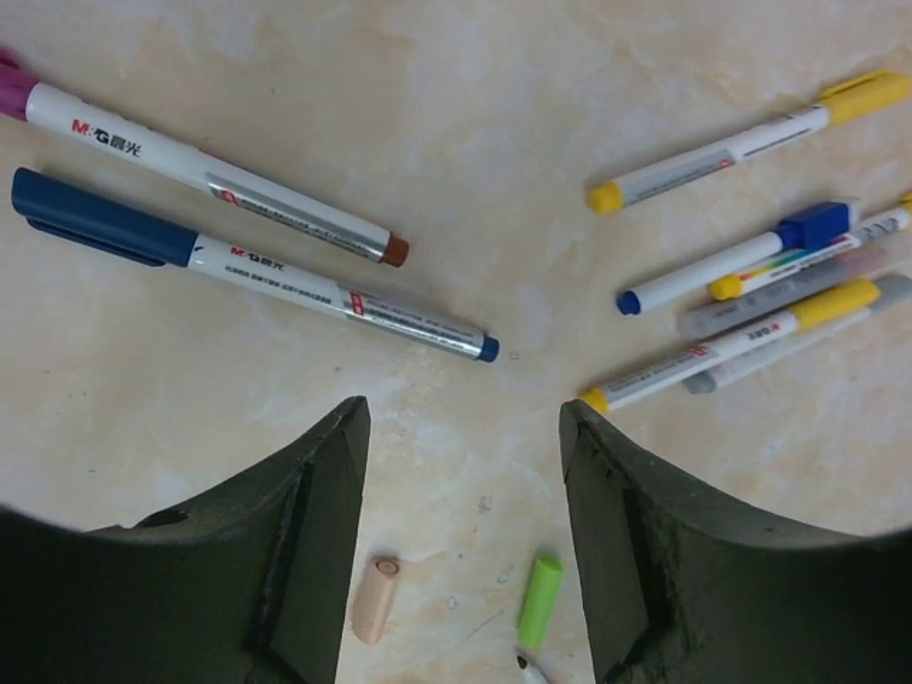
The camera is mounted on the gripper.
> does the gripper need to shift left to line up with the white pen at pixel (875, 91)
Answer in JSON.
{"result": false}
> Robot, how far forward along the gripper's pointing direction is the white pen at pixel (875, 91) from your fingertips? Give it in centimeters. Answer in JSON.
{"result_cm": 13.2}
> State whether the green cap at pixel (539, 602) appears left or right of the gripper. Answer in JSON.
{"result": "right"}
